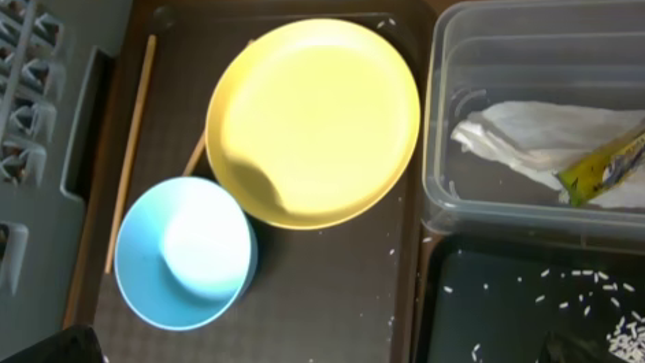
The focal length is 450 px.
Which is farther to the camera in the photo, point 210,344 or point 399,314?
point 210,344

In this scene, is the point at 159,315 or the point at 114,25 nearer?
the point at 159,315

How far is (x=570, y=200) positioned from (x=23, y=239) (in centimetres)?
43.6

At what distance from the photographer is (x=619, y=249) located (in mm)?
318

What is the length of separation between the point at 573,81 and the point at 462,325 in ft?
0.664

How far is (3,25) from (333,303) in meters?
0.422

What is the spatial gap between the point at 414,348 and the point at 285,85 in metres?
0.250

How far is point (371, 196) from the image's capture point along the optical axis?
362 millimetres

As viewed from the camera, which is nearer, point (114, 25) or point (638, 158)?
point (638, 158)

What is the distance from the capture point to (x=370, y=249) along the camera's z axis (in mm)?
359

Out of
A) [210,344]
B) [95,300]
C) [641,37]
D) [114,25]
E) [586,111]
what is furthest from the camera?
[114,25]

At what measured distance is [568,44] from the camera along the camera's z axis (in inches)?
12.12

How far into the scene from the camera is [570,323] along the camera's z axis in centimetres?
31.6

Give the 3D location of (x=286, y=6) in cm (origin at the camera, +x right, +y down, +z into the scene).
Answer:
(-3.4, -16.6, 42.9)

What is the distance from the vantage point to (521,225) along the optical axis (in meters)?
0.320

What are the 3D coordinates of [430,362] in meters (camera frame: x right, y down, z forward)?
(0.081, 0.136, 0.329)

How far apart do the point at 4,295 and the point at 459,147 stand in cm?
39.1

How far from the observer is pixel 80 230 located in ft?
1.389

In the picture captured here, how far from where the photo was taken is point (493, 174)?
0.348 metres

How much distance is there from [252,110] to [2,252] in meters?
0.245

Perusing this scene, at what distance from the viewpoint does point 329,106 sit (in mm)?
397

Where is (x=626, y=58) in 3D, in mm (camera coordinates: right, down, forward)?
(211, -85, 315)

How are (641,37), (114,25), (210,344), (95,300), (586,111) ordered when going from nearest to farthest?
1. (641,37)
2. (586,111)
3. (210,344)
4. (95,300)
5. (114,25)
